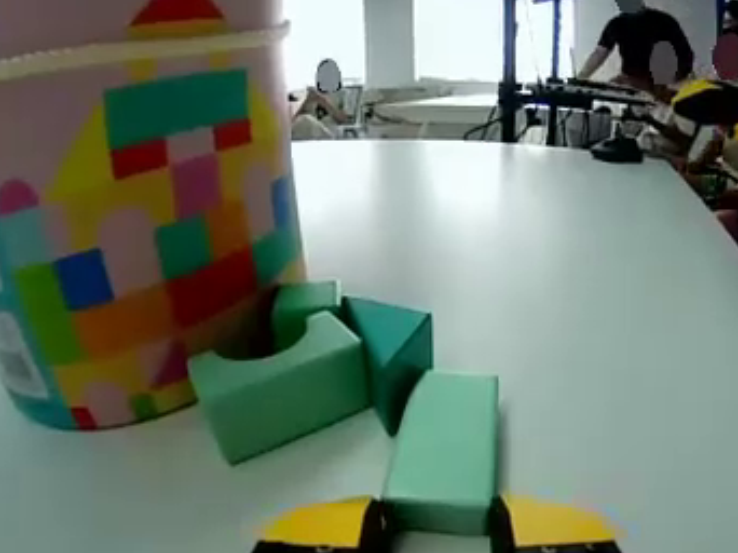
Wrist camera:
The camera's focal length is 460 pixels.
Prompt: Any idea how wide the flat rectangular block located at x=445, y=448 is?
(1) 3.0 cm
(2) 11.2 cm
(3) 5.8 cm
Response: (1) 3.0 cm

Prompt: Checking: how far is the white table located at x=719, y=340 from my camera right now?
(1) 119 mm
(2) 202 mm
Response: (2) 202 mm

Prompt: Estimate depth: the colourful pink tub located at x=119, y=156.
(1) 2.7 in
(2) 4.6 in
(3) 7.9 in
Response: (2) 4.6 in

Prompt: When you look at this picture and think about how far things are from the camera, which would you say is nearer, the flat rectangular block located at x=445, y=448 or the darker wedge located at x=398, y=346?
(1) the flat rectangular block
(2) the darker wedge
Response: (1) the flat rectangular block

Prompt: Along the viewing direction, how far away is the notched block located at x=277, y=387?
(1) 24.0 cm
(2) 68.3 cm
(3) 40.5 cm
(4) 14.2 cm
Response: (4) 14.2 cm

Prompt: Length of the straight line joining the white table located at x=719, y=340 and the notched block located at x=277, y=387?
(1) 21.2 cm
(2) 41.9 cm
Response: (1) 21.2 cm

